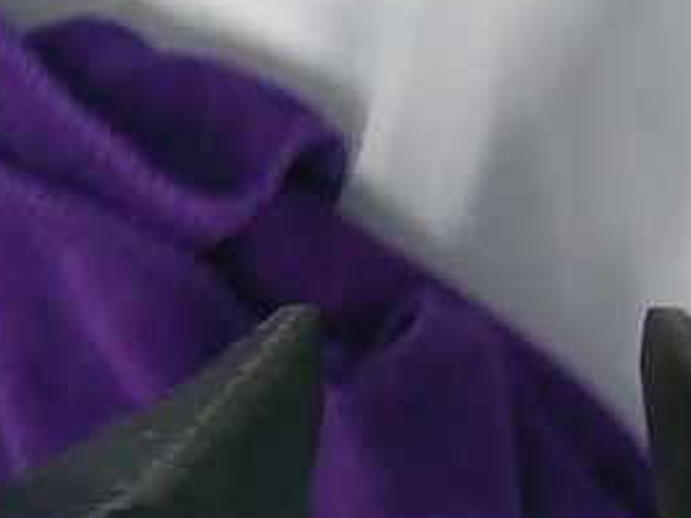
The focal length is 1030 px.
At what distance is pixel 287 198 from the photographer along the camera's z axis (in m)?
0.182

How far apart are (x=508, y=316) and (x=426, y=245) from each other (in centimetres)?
2.1

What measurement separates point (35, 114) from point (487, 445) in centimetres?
10.1

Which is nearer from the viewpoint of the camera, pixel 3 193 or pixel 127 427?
pixel 127 427

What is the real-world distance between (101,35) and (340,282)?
0.211 feet

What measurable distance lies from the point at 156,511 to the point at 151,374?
0.089 meters

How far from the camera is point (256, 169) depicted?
0.581ft

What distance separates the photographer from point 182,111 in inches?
7.32

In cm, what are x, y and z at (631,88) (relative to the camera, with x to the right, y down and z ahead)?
(4.8, -3.0, 16.6)

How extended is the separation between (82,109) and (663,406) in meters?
0.113

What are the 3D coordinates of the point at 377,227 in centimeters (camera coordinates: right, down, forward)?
(0.5, -0.7, 19.2)

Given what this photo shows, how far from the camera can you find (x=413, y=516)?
0.159 meters

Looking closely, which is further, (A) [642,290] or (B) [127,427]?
(A) [642,290]

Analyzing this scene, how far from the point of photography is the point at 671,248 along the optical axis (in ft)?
0.568

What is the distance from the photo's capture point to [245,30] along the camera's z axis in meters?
0.195

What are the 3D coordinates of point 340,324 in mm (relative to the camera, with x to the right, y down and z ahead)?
(-2, 11, 182)

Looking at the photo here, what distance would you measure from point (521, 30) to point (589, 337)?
58 millimetres

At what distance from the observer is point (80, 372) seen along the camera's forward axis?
19.2 centimetres

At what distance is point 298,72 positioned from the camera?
0.630 feet

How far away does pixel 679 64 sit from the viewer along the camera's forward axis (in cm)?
16.2
